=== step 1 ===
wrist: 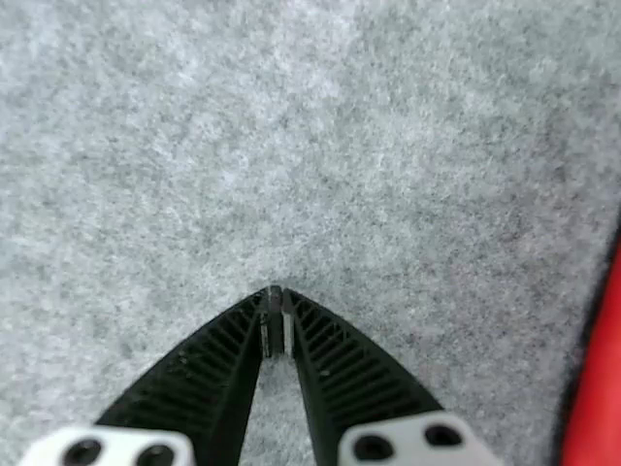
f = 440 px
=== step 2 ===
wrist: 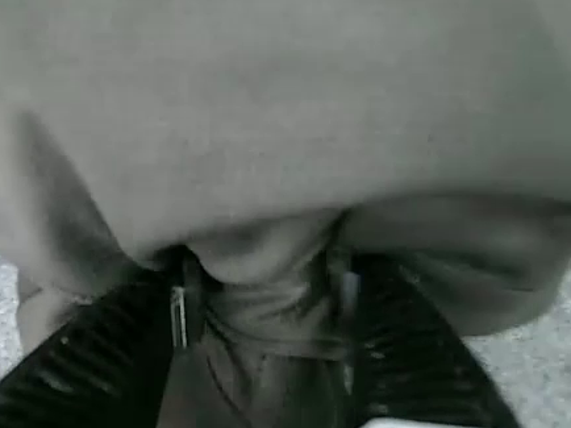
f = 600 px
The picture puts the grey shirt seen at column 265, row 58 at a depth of 3.8 inches.
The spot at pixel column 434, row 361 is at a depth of 3.8 inches.
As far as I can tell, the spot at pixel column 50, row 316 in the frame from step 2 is 4.8 inches from the camera.
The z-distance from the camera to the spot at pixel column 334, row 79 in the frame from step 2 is 3.9 inches.
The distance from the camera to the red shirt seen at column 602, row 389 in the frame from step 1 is 4.3 inches.
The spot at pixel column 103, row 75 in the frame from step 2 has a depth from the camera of 3.8 inches.
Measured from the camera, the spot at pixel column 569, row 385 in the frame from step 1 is 4.8 inches away.
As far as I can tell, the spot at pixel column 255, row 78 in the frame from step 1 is 4.5 inches from the camera.
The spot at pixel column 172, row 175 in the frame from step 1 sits 4.5 inches from the camera.
